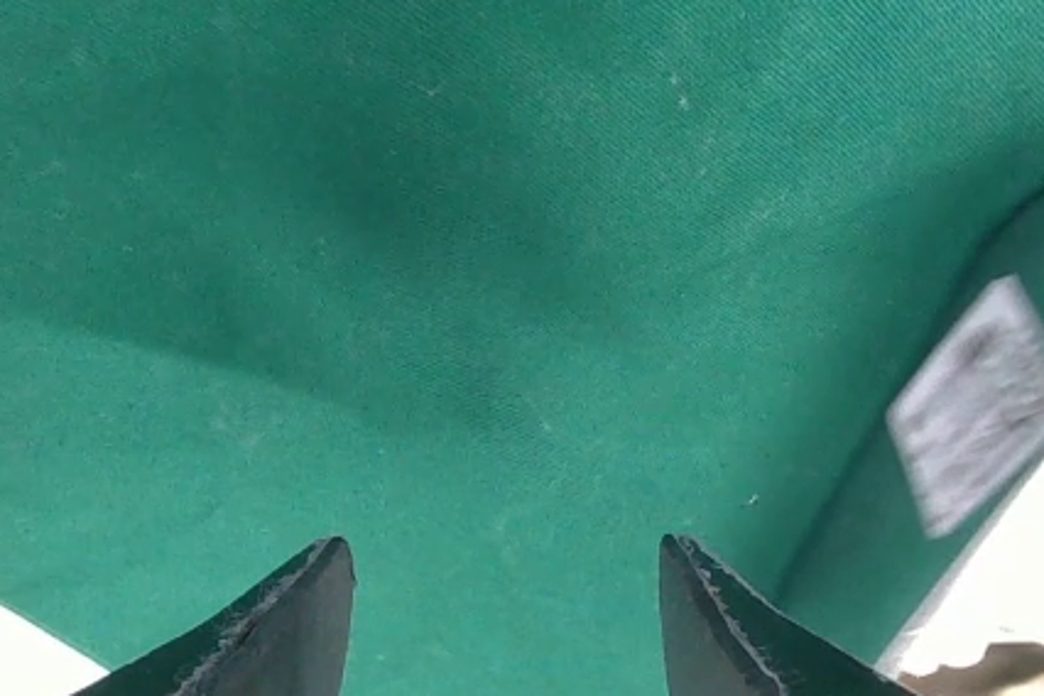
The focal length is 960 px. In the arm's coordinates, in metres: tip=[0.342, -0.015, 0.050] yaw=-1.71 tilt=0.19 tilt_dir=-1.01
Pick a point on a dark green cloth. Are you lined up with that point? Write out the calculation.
Dark green cloth: at (486, 187)
Spot straight below the gripper: (483, 393)
Offset right in the picture ≈ 0.002 m
Offset up in the picture ≈ 0.043 m
Picture right, in the arm's axes = (cos(yaw), sin(yaw)) = (cos(-1.71), sin(-1.71)) = (-0.139, -0.990)
Picture up, in the arm's axes = (-sin(yaw), cos(yaw)) = (0.990, -0.139)
Move = offset right × picture right + offset up × picture up = 0.002 × (-0.139, -0.990) + 0.043 × (0.990, -0.139) = (0.042, -0.008) m
New position = tip + move = (0.342, -0.015) + (0.042, -0.008) = (0.384, -0.023) m
Distance to move = √(0.042² + (-0.008)²) = 0.043 m
Lined up (within 0.02 m)? 0.043 ≥ 0.02, so no
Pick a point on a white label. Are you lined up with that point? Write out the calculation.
White label: at (961, 405)
Spot straight below the gripper: (483, 393)
Offset right in the picture ≈ 0.083 m
Offset up in the picture ≈ 0.004 m
Picture right, in the arm's axes = (cos(yaw), sin(yaw)) = (cos(-1.71), sin(-1.71)) = (-0.139, -0.990)
Picture up, in the arm's axes = (-sin(yaw), cos(yaw)) = (0.990, -0.139)
Move = offset right × picture right + offset up × picture up = 0.083 × (-0.139, -0.990) + 0.004 × (0.990, -0.139) = (-0.008, -0.083) m
New position = tip + move = (0.342, -0.015) + (-0.008, -0.083) = (0.334, -0.098) m
Distance to move = √((-0.008)² + (-0.083)²) = 0.083 m
Lined up (within 0.02 m)? 0.083 ≥ 0.02, so no
